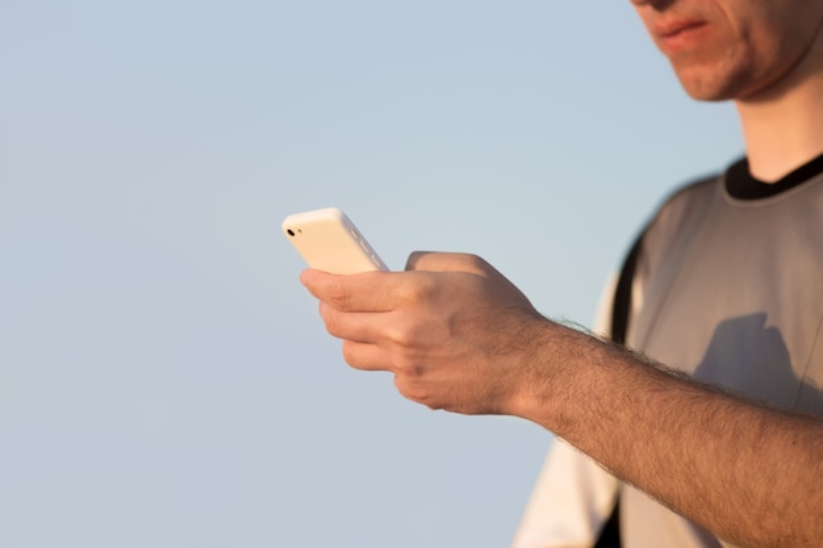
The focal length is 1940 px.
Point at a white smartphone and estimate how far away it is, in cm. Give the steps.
Pixel: (331, 242)
Edges: (285, 218), (387, 270)
Apparent span = √((387 - 285)² + (270 - 218)²) = 114 px
Actual span ≈ 5.4 cm
Depth = focal length × actual span / apparent span = 1940 × 5.4 / 114 = 91.9 cm
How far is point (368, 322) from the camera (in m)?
0.90
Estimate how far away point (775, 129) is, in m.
1.13
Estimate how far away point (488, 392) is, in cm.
90.6
